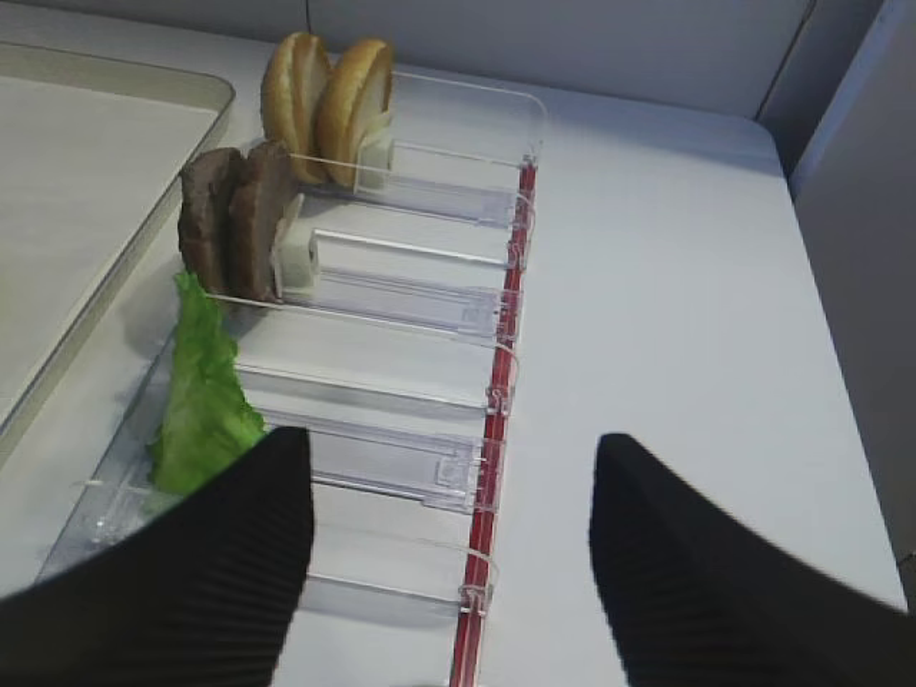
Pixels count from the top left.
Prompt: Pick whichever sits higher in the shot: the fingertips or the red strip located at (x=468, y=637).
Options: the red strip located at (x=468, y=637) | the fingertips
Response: the fingertips

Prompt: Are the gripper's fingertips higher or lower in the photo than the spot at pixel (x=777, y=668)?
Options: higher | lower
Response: higher

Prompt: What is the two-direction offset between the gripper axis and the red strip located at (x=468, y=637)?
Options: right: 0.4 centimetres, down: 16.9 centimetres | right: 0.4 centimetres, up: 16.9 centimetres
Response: right: 0.4 centimetres, down: 16.9 centimetres

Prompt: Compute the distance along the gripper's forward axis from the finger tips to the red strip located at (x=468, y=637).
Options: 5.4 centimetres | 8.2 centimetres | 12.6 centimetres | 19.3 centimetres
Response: 12.6 centimetres

